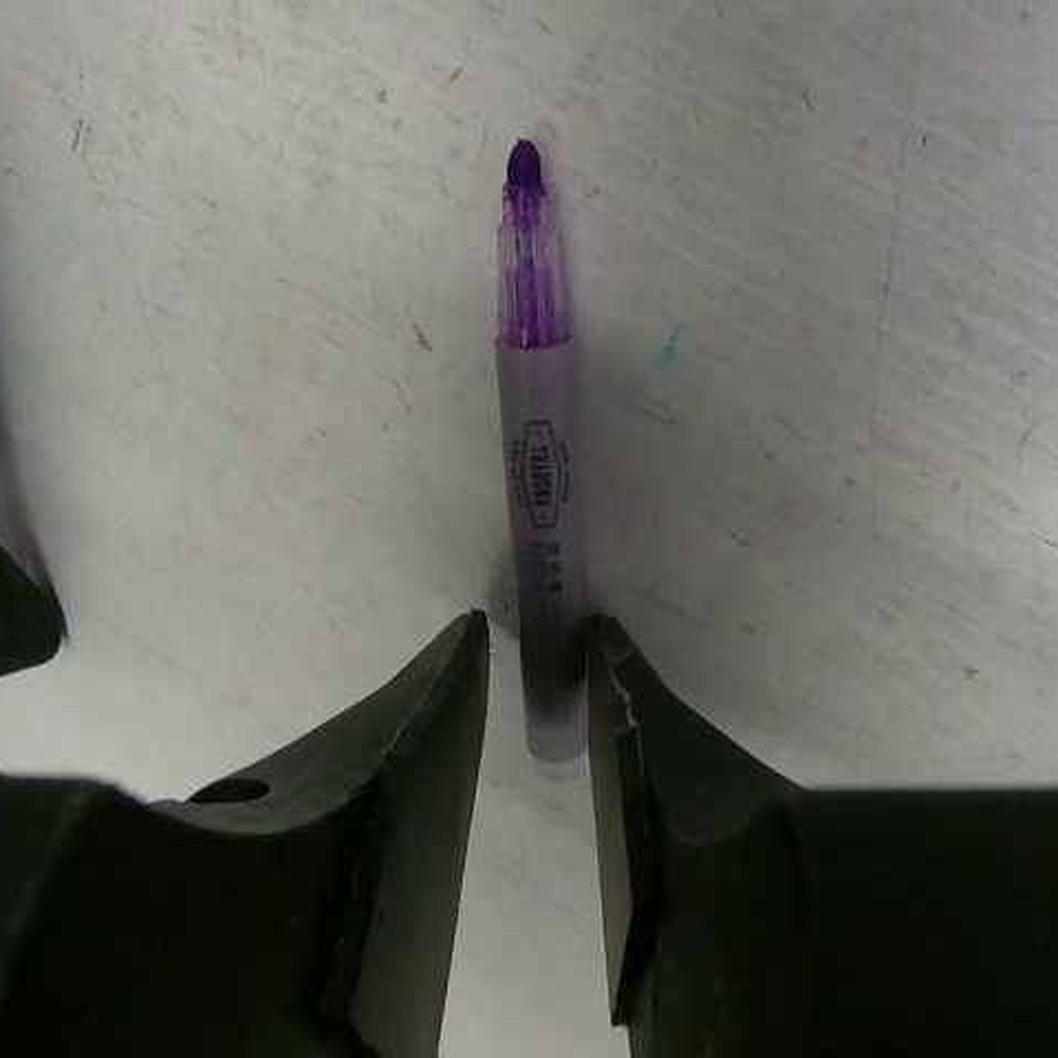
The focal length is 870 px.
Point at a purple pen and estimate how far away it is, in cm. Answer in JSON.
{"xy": [536, 353], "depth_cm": 12.1}
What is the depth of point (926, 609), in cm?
12.5
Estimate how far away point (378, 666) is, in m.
0.174
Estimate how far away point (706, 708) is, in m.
0.149
